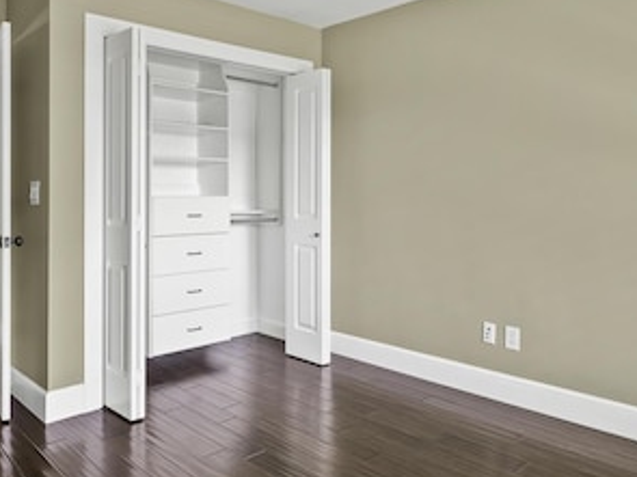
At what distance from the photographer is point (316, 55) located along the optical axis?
14.6ft

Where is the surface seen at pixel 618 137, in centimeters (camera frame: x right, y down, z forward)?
(153, -53, 301)

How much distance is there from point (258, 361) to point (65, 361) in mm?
1452

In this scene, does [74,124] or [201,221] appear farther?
[201,221]

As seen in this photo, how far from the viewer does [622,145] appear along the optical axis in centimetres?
300

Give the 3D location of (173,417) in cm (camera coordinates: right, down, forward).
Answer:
(-81, 98, 316)

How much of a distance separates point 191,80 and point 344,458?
9.99 ft

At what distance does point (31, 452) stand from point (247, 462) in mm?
1053

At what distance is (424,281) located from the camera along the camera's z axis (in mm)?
3884

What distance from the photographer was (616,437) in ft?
10.1

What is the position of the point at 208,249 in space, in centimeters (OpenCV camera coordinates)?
(-81, 7, 412)

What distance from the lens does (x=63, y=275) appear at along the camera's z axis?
3.10 meters

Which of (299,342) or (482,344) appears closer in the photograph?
(482,344)

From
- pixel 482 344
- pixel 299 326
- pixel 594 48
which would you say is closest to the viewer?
pixel 594 48

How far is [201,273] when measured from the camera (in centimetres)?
408

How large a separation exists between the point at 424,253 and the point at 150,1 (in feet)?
7.80

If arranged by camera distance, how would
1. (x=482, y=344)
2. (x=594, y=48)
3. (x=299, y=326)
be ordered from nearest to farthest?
1. (x=594, y=48)
2. (x=482, y=344)
3. (x=299, y=326)

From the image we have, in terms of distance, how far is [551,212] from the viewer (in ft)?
10.7

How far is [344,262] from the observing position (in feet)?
14.4

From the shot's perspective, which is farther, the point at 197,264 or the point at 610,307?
the point at 197,264

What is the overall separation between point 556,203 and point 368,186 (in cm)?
136

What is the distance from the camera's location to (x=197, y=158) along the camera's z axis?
172 inches

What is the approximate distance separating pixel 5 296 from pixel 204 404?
4.15ft
